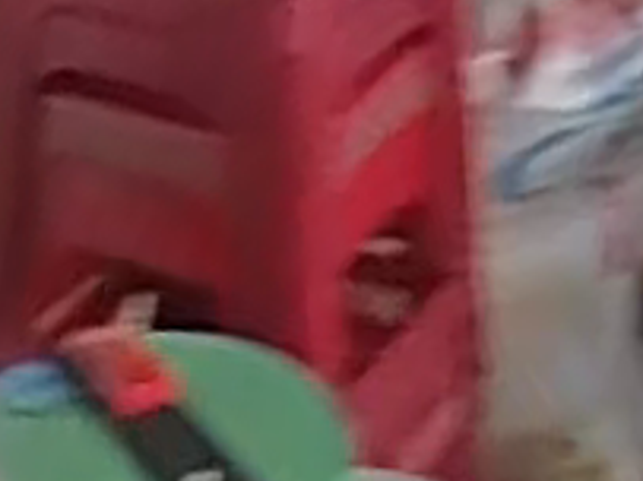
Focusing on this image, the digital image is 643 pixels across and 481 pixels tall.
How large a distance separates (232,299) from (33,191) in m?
0.236

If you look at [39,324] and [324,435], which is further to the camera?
[39,324]

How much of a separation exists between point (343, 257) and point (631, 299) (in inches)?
18.80

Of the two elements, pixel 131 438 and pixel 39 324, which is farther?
pixel 39 324

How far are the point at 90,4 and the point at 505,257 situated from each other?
0.628 meters

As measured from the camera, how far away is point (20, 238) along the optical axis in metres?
1.691

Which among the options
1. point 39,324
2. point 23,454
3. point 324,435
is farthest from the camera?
point 39,324

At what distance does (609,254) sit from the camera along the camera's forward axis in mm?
2159

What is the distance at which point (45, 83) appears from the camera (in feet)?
5.116

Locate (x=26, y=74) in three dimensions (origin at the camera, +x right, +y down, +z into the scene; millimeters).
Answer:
(-216, -123, 1540)

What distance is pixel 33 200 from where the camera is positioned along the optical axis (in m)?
1.656

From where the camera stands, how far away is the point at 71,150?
5.262 feet

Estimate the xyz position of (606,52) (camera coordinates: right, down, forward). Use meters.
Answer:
(0.255, -0.170, 1.942)

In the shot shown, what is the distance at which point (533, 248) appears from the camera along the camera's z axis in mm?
2031

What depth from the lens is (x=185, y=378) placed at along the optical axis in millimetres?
1185

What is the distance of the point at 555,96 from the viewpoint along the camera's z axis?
192.6 centimetres

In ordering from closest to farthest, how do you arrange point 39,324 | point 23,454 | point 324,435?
point 23,454 < point 324,435 < point 39,324

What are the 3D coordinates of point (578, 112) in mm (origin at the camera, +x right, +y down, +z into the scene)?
(230, -116, 1946)

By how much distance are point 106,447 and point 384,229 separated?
74.0 centimetres

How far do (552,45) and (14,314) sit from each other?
0.538 metres

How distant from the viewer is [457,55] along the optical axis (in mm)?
1749

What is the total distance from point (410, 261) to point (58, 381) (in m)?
0.766
